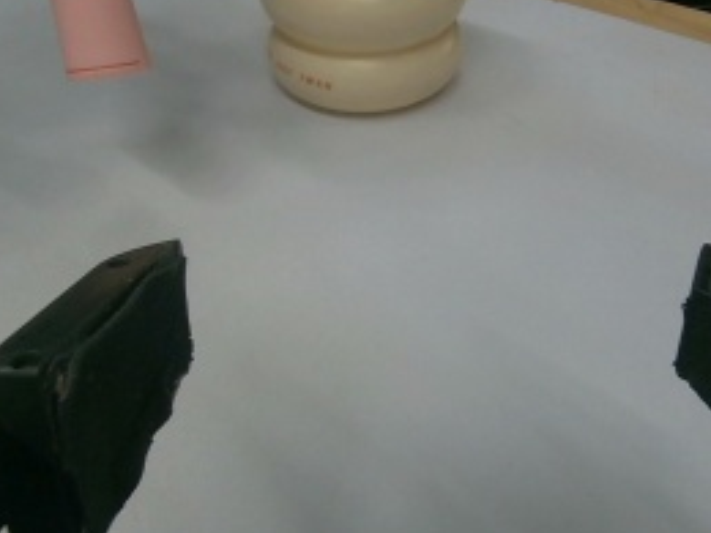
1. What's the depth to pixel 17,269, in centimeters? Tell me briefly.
From where the picture was taken, pixel 17,269 is about 23.3 centimeters away.
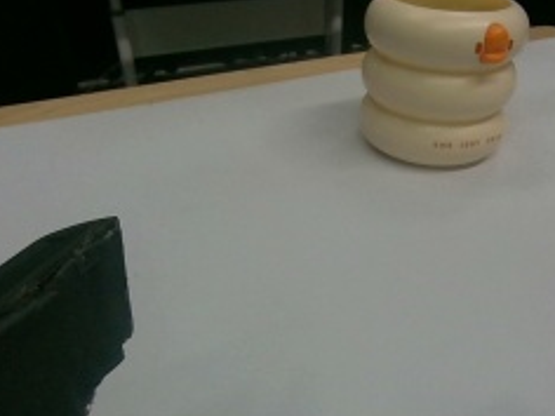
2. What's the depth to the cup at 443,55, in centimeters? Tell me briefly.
From where the picture was taken, the cup at 443,55 is about 28.7 centimeters away.
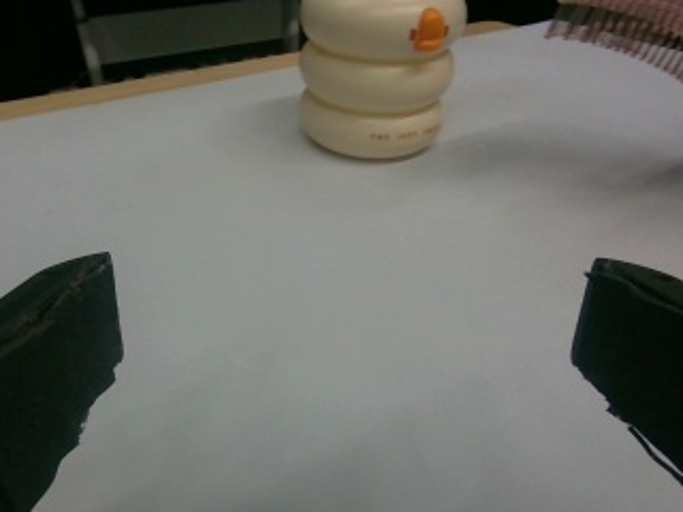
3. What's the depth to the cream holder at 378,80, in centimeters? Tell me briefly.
From where the picture was taken, the cream holder at 378,80 is about 27.6 centimeters away.
